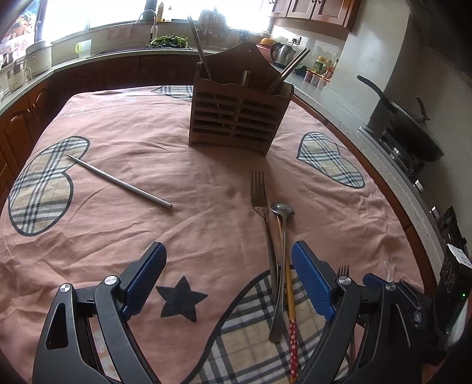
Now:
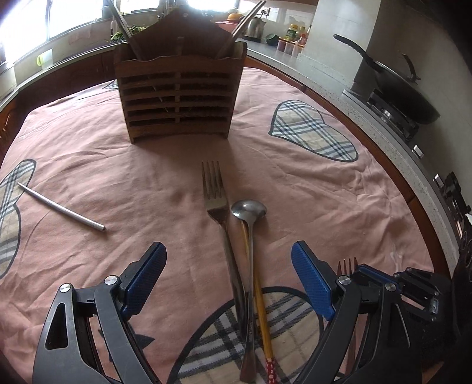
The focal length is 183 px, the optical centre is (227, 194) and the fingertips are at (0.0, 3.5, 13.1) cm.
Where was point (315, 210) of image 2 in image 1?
[327, 219]
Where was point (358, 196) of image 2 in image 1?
[361, 214]
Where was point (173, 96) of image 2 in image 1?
[231, 115]
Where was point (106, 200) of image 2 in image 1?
[172, 185]
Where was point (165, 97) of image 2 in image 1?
[224, 115]
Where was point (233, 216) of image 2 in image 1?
[271, 212]
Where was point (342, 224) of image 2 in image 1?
[347, 231]
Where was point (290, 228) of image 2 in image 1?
[309, 227]
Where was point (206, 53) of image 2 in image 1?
[260, 86]
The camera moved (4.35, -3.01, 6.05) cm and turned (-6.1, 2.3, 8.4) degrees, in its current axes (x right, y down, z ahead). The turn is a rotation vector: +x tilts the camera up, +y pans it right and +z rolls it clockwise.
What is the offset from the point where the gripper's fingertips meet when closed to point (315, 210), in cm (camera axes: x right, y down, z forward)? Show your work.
Match in image 1: (327, 219)
Lens distortion: significant, but it mostly cancels in the depth
Without the rotation = (327, 219) rotated by (6.1, -2.3, -8.4) degrees = (318, 185)
Disparity in y = 185 - 210 = -25 px
Pixels from centre = 185 - 194 = -9 px
Depth = (focal length · move down - pixels from centre · move ahead) / disparity = (183 · (-3.01) - (-9) · 6.05) / (-25) = (-550.83 - (-54.45)) / (-25) = -496.38 / (-25) = 19.9 cm
Right of the camera ≈ 10.5 cm
Down from the camera ≈ 2.0 cm
From the fingertips = (right, down, depth) - fingertips = (10.5, 2.0, 19.9) - (0.0, 3.5, 13.1) = (10.5, -1.5, 6.8) cm
Between the fingers? no
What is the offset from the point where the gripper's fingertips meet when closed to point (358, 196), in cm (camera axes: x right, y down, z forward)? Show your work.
Match in image 1: (361, 214)
Lens distortion: significant, but it mostly cancels in the depth
Without the rotation = (361, 214) rotated by (6.1, -2.3, -8.4) degrees = (350, 176)
Disparity in y = 176 - 196 = -20 px
Pixels from centre = 176 - 194 = -18 px
Depth = (focal length · move down - pixels from centre · move ahead) / disparity = (183 · (-3.01) - (-18) · 6.05) / (-20) = (-550.83 - (-108.9)) / (-20) = -441.93 / (-20) = 22.1 cm
Right of the camera ≈ 19.5 cm
Down from the camera ≈ 0.3 cm
From the fingertips = (right, down, depth) - fingertips = (19.5, 0.3, 22.1) - (0.0, 3.5, 13.1) = (19.5, -3.2, 9.0) cm
Between the fingers? no
